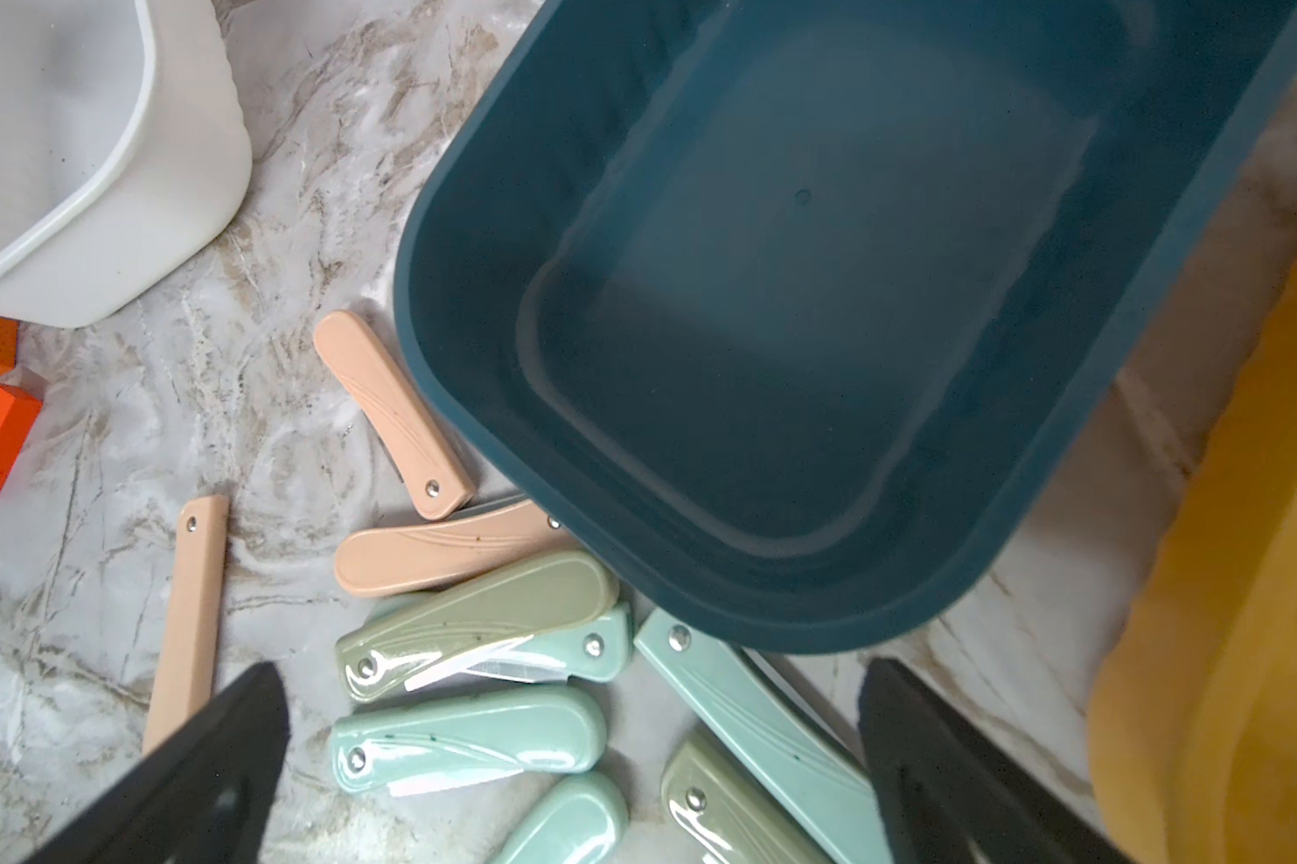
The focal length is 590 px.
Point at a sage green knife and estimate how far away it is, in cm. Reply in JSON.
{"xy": [557, 591], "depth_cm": 18.1}
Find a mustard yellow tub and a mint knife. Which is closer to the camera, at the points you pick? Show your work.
Mustard yellow tub: at (1216, 803), depth ≈ 9.4 cm
Mint knife: at (802, 766), depth ≈ 15.9 cm
Comparison: 9.4 < 15.9
Closer: mustard yellow tub
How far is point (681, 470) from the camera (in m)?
0.194
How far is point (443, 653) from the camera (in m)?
0.188
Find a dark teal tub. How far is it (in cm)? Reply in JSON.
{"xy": [831, 179], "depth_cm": 20.1}
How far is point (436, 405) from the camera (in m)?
0.157
